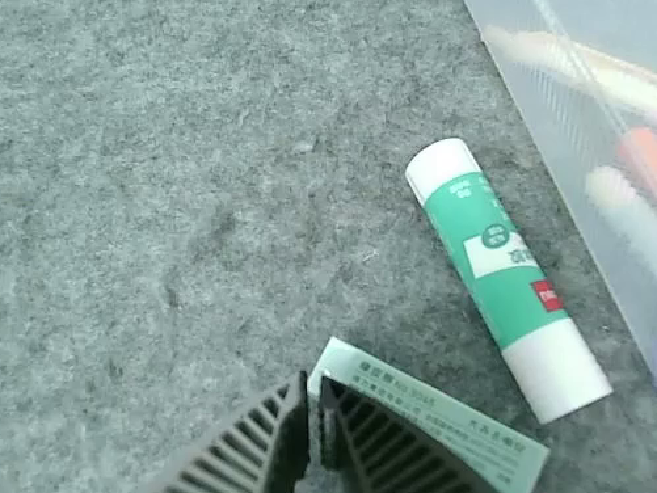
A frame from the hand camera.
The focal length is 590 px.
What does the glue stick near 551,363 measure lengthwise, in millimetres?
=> 80 mm
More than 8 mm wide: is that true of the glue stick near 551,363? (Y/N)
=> Y
